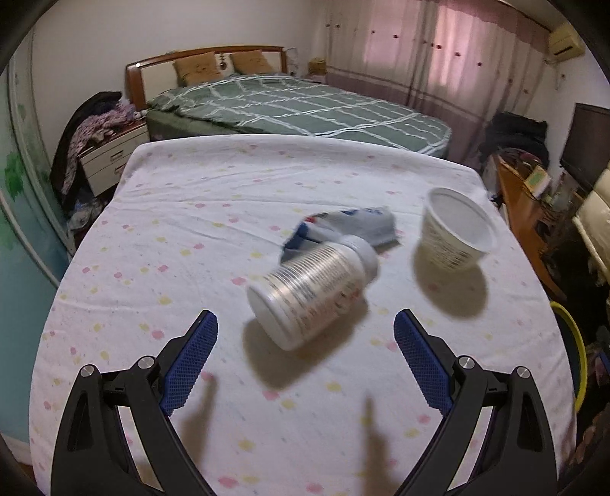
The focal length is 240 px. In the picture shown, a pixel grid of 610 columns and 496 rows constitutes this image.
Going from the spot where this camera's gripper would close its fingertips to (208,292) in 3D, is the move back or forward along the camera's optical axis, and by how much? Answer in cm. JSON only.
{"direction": "forward", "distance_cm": 3.7}

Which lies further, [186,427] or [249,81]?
[249,81]

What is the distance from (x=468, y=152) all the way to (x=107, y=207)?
3016mm

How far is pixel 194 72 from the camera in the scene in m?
1.452

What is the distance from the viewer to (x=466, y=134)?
6.361 feet

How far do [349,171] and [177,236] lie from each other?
233mm

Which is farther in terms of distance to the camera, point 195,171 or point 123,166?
point 123,166

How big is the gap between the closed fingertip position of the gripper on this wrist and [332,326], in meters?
0.040

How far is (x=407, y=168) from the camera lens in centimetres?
32.1

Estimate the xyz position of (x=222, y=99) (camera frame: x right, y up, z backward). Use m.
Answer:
(-0.562, 1.066, -1.328)

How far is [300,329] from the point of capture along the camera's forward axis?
119 mm

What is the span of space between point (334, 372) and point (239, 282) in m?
0.097

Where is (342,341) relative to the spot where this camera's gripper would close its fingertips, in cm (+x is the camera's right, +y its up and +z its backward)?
(2.8, -2.7, -2.2)

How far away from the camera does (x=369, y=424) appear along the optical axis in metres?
0.113

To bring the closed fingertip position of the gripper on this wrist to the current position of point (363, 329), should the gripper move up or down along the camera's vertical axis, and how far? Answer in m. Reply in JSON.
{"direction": "down", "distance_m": 0.022}

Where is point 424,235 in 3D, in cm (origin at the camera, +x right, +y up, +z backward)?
(11.7, 1.5, -20.4)

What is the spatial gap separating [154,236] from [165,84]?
2.165 m

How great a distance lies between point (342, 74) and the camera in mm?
2478

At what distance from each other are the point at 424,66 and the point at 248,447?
10.535ft

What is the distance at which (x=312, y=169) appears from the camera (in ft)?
0.983

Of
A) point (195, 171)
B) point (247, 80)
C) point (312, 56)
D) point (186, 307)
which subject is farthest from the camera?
point (312, 56)

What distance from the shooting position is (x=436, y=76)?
6.003ft

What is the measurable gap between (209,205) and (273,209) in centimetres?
7.0

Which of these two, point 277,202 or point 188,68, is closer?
point 277,202

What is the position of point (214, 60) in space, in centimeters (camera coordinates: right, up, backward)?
(-83.2, 180.1, -155.0)

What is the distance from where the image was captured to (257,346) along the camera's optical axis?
144 mm

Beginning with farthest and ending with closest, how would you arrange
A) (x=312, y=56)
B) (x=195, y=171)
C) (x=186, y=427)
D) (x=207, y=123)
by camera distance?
(x=312, y=56) → (x=207, y=123) → (x=195, y=171) → (x=186, y=427)
